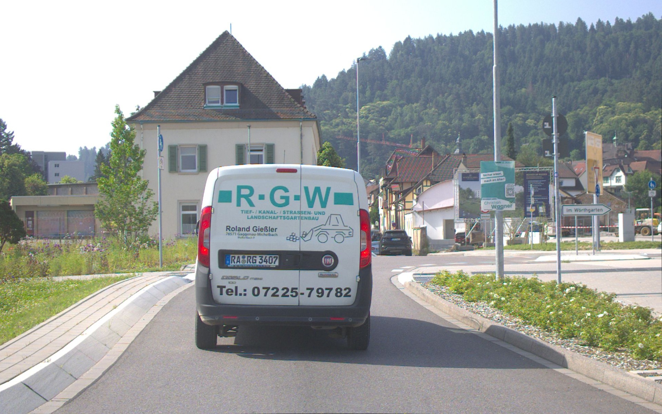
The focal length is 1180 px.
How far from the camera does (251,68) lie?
250 ft

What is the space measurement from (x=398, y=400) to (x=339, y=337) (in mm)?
2335

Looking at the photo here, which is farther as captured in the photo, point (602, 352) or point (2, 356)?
point (602, 352)

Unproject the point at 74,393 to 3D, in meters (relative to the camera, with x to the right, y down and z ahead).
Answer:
(-1.93, 1.43, 8.96)

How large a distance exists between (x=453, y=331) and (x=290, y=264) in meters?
3.56

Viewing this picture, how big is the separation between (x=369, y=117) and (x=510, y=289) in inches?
1250

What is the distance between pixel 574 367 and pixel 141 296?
23.0 feet

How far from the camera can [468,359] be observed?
11383 millimetres

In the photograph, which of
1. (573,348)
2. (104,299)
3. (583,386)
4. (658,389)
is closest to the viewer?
(658,389)

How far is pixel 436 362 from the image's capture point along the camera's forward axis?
36.2ft

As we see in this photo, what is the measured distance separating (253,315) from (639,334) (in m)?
3.89

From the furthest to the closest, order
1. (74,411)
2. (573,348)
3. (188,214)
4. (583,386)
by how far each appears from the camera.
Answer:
(188,214) → (573,348) → (583,386) → (74,411)

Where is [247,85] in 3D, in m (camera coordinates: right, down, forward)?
(-5.15, -7.37, 74.77)

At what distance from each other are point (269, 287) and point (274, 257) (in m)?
0.28

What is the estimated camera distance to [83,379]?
958cm

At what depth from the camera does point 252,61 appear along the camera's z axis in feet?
251

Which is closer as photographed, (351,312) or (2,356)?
(2,356)

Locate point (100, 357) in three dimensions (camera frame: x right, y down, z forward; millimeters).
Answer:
(-2062, 1392, 10694)

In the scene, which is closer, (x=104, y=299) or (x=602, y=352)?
(x=602, y=352)

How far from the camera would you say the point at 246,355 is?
36.9 feet

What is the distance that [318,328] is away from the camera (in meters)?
10.9

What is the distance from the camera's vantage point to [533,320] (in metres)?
14.2

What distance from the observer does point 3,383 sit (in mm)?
8497
